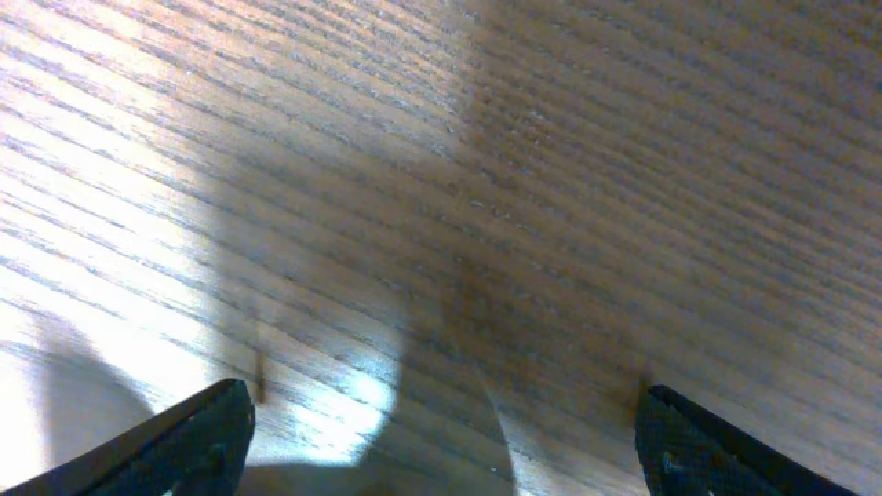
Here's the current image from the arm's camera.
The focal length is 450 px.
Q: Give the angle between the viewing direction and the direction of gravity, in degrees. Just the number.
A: 12
